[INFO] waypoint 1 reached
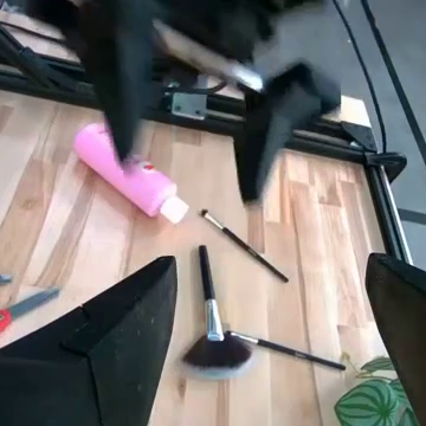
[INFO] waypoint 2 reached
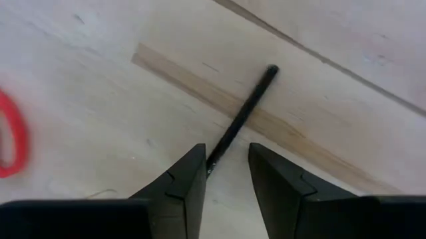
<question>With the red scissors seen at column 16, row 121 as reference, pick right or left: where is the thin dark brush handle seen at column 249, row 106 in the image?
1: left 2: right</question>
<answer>2: right</answer>
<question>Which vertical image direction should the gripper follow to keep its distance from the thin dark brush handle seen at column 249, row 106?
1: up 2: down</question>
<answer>2: down</answer>
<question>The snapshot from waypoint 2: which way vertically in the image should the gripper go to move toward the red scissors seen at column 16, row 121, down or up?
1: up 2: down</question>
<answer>1: up</answer>
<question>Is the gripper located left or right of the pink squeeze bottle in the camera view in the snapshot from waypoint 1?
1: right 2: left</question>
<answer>1: right</answer>
